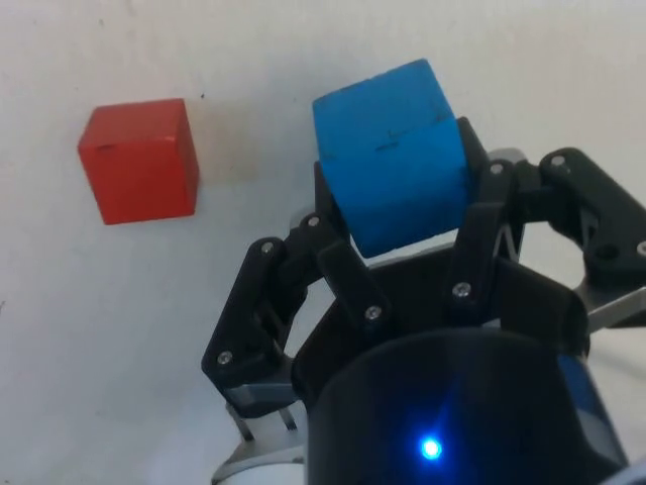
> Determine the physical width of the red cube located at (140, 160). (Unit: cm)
Around 6.4 cm, I'd say.
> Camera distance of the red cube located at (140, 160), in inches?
That's 12.4 in.
